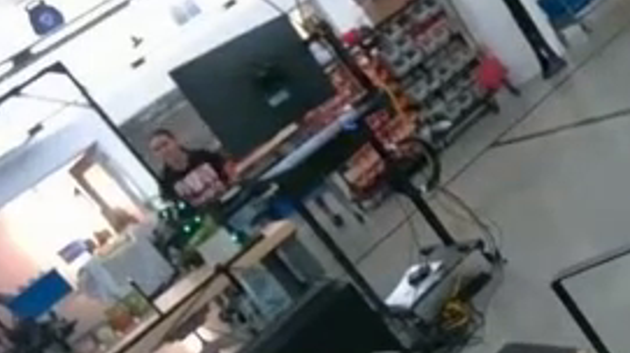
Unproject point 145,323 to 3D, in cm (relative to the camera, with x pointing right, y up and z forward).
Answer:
(-58.5, -53.0, 283.6)

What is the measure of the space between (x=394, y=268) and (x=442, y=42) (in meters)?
1.894

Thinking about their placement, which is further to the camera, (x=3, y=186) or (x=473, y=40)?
(x=473, y=40)

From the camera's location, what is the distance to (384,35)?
5149mm

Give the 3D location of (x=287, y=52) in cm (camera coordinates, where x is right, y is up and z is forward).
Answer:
(-9.3, 49.2, 318.4)

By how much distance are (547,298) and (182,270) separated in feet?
4.753

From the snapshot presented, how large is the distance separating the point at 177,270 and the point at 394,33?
2.621m

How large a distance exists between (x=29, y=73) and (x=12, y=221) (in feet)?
2.618

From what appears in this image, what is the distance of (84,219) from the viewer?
4.156 metres

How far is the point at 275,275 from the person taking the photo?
328.0 centimetres

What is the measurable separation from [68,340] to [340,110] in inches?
55.86

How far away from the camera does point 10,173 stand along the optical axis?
4.242m

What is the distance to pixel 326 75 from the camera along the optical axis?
129.31 inches

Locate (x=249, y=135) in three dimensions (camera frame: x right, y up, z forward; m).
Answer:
(-0.227, 0.147, 2.992)

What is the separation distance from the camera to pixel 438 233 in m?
3.683

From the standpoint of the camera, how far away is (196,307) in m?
2.827

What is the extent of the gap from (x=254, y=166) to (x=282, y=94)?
38.2cm

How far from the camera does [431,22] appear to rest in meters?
5.187

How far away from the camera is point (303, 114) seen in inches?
124.41
